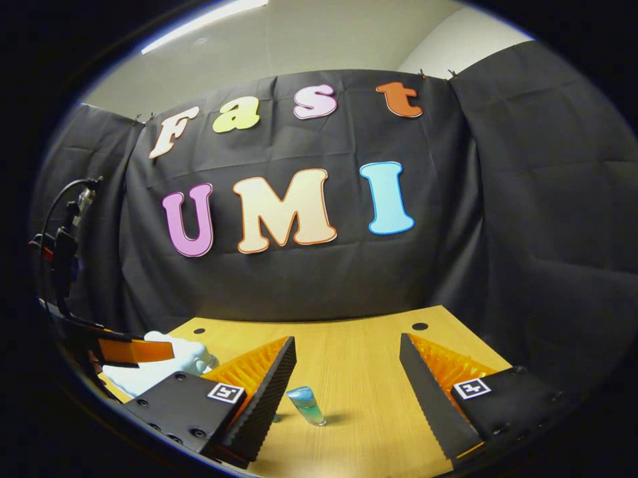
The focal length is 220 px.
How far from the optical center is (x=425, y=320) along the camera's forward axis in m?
0.64

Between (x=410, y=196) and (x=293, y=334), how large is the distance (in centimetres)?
72.8

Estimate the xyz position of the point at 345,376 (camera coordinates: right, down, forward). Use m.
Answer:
(0.054, 0.397, 0.435)

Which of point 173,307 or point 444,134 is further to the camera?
point 173,307

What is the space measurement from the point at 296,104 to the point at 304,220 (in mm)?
627

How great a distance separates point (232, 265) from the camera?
2.587 ft

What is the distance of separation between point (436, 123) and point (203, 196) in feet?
3.56

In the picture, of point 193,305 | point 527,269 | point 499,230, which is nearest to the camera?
point 527,269

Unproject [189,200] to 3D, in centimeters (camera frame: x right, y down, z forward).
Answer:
(-57.5, -19.1, 79.7)

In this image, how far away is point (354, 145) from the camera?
775 mm

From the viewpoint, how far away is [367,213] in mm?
762

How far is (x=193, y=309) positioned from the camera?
84.2cm

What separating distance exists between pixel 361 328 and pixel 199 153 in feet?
3.57

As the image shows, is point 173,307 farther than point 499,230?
Yes

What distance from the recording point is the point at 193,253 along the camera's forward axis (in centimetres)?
79.1

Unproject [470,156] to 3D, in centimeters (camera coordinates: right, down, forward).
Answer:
(68.3, -45.1, 73.3)

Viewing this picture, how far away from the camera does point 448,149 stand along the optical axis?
0.73 meters

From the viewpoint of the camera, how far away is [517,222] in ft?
1.80

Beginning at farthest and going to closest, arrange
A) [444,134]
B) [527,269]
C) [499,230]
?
[444,134] > [499,230] > [527,269]

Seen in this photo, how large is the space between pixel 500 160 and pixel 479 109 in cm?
33.0

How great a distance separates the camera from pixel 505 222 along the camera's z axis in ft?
2.02

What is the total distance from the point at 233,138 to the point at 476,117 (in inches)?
44.77
